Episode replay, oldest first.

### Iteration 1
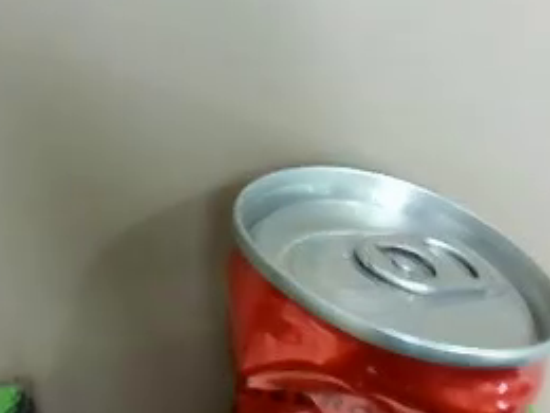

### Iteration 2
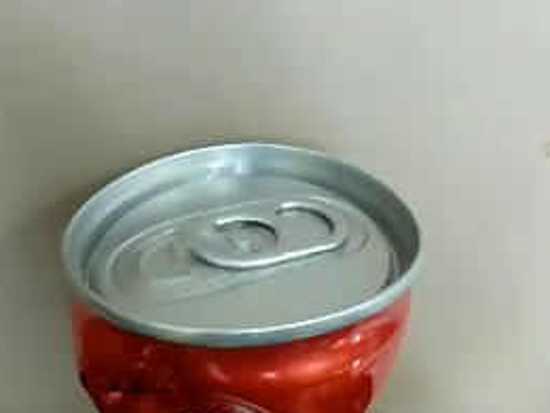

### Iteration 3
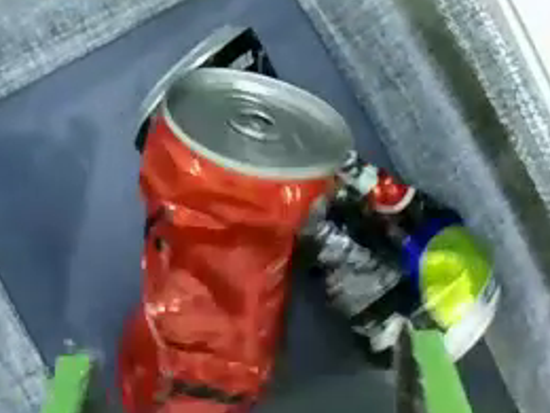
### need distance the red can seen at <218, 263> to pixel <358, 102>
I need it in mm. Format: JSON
{"value_mm": 107}

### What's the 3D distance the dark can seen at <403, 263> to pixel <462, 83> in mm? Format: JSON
{"value_mm": 67}

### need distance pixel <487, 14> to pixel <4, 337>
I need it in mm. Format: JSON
{"value_mm": 207}

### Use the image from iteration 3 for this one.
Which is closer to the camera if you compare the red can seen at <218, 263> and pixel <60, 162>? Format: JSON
{"value": "red can seen at <218, 263>"}

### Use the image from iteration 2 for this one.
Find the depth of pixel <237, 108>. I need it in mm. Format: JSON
{"value_mm": 133}

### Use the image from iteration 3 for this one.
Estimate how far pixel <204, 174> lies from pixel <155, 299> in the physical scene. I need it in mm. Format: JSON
{"value_mm": 47}

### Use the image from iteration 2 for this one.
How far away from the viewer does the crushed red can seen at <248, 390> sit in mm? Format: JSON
{"value_mm": 108}

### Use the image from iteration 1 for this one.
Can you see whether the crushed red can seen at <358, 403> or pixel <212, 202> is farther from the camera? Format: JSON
{"value": "pixel <212, 202>"}

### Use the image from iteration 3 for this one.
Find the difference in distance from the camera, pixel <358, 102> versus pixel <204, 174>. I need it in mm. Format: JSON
{"value_mm": 97}

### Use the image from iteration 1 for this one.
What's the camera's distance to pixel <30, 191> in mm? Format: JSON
{"value_mm": 125}

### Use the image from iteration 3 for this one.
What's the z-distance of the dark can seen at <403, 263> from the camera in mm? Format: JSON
{"value_mm": 251}

